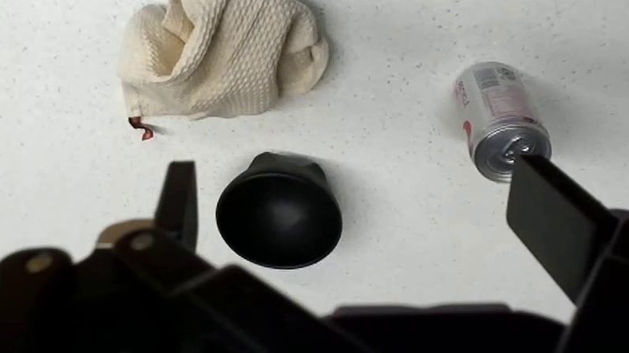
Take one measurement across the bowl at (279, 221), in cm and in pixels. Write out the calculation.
Actual span ≈ 11.6 cm
Opposite edges: (241, 174), (325, 256)
Span in pixels = √((325 − 241)² + (256 − 174)²) = 117 px
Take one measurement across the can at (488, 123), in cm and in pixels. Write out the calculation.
Actual span ≈ 5.4 cm
Opposite edges: (465, 135), (531, 104)
Span in pixels = √((531 − 465)² + (135 − 104)²) = 73 px
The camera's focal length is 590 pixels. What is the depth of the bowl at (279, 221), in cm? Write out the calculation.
Distance from the camera = focal length × actual span / span in pixels = 590 × 11.6 / 117 = 58.5 cm
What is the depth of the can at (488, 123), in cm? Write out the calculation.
Distance from the camera = focal length × actual span / span in pixels = 590 × 5.4 / 73 = 43.6 cm
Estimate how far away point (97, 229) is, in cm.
68.8
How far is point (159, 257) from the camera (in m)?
0.11
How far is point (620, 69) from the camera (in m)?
0.49
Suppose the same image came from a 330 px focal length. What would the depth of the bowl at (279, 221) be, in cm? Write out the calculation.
Distance from the camera = focal length × actual span / span in pixels = 330 × 11.6 / 117 = 32.7 cm
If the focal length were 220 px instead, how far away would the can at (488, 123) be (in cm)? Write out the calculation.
Distance from the camera = focal length × actual span / span in pixels = 220 × 5.4 / 73 = 16.3 cm
